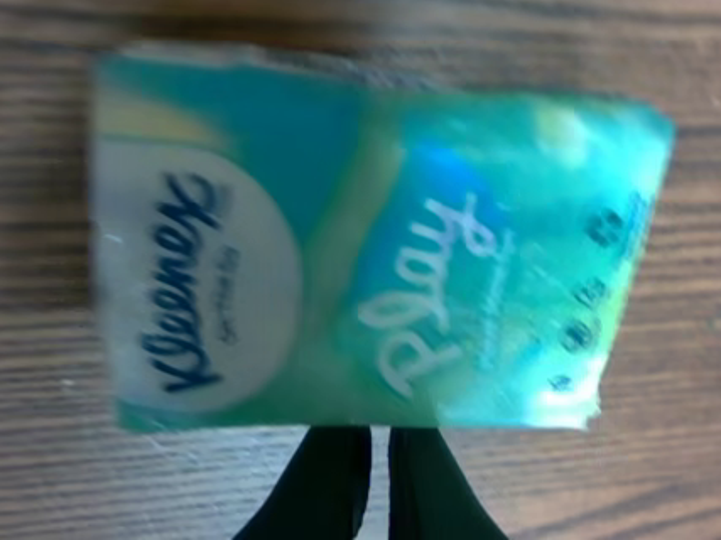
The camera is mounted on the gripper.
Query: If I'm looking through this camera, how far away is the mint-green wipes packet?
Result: 6.9 centimeters
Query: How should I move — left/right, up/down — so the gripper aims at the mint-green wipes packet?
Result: Right by 0.2 centimeters; up by 4.3 centimeters
